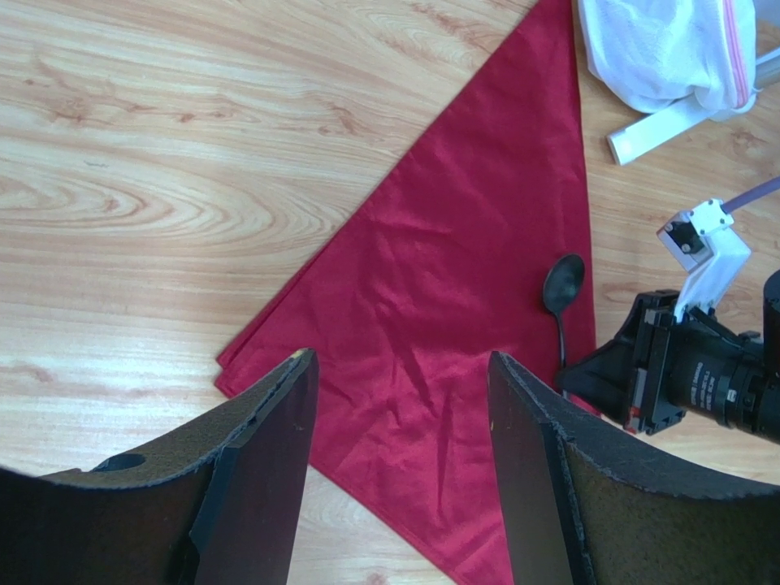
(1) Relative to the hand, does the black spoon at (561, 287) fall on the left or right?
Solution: Right
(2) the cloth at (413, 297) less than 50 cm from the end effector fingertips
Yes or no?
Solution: Yes
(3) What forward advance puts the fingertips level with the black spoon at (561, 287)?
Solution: Approx. 0.221 m
